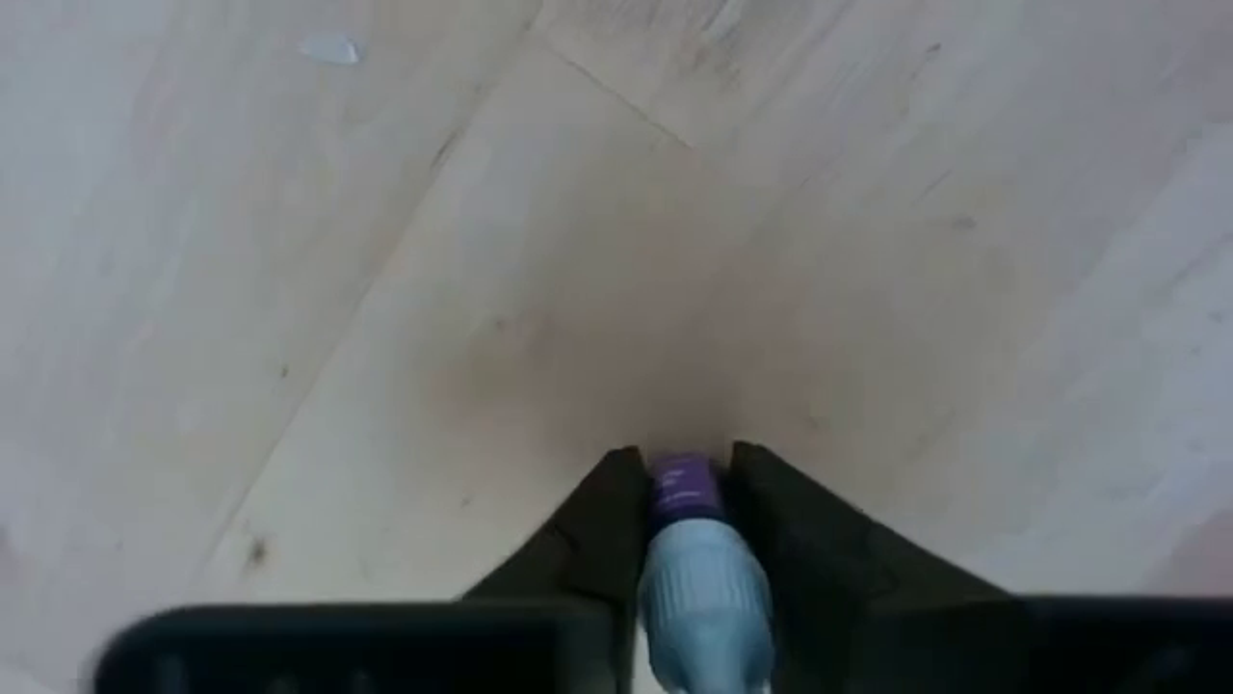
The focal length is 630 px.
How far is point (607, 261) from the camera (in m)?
0.103
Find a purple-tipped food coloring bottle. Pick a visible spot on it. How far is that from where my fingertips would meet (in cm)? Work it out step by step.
Where the fingertips would meet: pixel (679, 462), depth ≈ 11.0 cm
Purple-tipped food coloring bottle: pixel (688, 560), depth ≈ 6.9 cm
Forward = object depth - fingertip depth = 6.9 - 11.0 = -4.1 cm
Right of the fingertips ≈ -0.3 cm
Down from the fingertips ≈ 0.4 cm
Distance = √(forward² + right² + down²) = √((-4.1)² + (-0.3)² + 0.4²) = 4.1 cm
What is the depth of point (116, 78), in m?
0.101
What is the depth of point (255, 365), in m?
0.111
